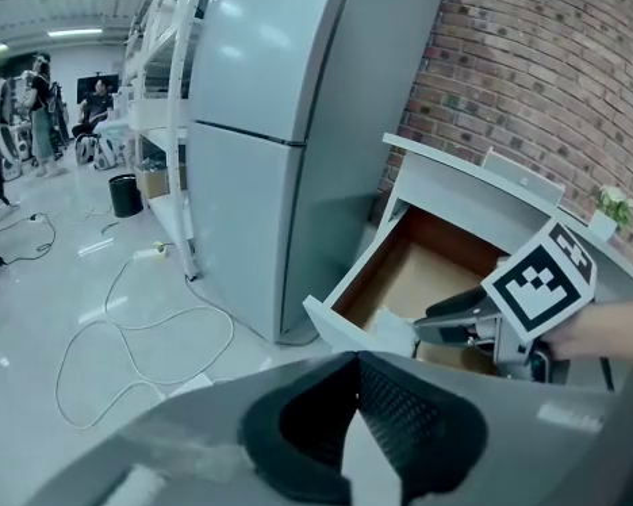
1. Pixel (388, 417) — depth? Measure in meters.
0.073
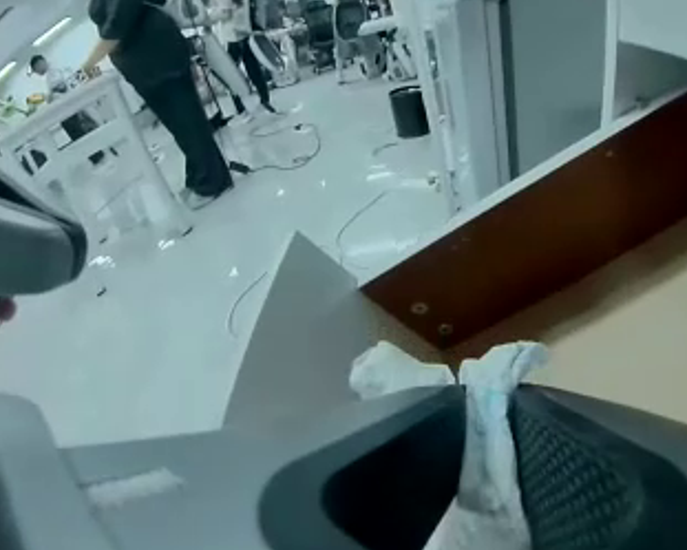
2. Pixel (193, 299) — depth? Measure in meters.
1.301
